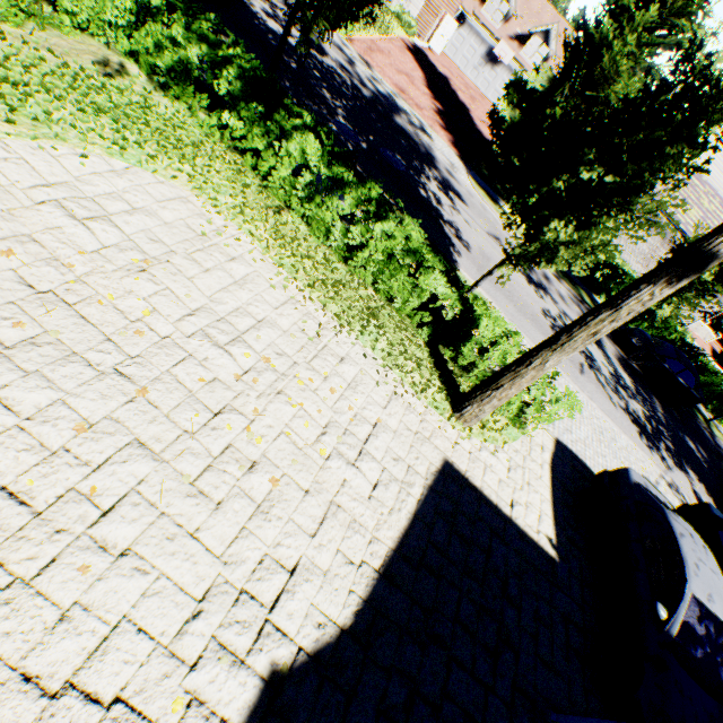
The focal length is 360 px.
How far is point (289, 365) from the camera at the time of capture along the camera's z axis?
561 centimetres

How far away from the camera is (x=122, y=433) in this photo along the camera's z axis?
12.6 feet

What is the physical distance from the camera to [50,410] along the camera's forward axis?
11.8ft

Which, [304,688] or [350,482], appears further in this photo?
[350,482]

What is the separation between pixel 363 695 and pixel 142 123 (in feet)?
30.4

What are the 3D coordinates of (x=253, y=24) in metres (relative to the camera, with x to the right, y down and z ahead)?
(-3.85, -12.03, 12.90)

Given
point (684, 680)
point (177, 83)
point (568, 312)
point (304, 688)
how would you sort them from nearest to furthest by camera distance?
point (304, 688), point (684, 680), point (177, 83), point (568, 312)

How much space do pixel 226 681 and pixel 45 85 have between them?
852 centimetres

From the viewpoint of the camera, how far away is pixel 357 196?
7.15 meters

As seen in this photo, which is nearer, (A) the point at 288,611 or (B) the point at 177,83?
(A) the point at 288,611

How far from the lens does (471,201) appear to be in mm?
17000

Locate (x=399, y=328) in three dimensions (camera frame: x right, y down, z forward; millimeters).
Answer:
(819, -721, 7824)

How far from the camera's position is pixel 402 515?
5324 millimetres

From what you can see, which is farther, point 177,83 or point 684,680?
point 177,83

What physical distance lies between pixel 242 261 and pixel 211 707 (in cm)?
570

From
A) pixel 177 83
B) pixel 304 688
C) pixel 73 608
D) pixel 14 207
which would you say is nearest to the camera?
pixel 73 608

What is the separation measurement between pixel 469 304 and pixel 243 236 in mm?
4776

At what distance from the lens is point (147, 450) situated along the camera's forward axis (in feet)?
12.8

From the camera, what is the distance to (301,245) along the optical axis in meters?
7.38

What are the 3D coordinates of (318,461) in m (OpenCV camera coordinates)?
(-0.60, 1.38, 5.00)

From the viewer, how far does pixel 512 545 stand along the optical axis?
6312 mm

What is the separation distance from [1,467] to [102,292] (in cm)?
225

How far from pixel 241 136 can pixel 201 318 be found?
534cm
